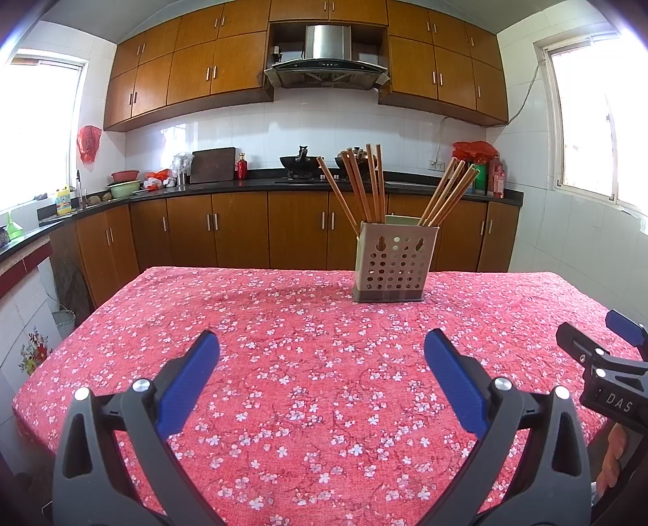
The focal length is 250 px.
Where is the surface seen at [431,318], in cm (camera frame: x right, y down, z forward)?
(18.0, 9.0, 37.9)

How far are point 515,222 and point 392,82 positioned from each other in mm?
1456

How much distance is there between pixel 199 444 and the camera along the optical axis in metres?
0.164

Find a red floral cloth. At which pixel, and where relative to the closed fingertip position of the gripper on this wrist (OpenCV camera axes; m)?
(308, 324), offset (-0.021, 0.056, 0.236)

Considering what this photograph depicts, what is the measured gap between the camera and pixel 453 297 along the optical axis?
0.448 metres

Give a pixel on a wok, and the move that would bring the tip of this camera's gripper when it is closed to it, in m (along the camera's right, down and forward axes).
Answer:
[301, 162], offset (-0.137, -0.719, 1.444)

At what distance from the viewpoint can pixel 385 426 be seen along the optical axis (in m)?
0.200

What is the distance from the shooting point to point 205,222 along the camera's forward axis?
5.065 ft

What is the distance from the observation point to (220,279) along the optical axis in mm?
496

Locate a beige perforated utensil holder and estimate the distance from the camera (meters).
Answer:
(395, 265), 0.411 meters

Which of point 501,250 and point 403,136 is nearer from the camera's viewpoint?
point 501,250

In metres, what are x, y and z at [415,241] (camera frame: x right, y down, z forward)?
(0.155, -0.038, 0.393)

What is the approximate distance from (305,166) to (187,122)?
1316 millimetres

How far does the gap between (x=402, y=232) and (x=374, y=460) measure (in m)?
0.325

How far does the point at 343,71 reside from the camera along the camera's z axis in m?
1.348

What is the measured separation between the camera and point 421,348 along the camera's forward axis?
0.308m

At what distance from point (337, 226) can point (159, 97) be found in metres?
1.833

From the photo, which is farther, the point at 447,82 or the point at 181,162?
the point at 181,162

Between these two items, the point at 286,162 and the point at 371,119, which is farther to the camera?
the point at 371,119

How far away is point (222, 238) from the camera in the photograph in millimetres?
1587
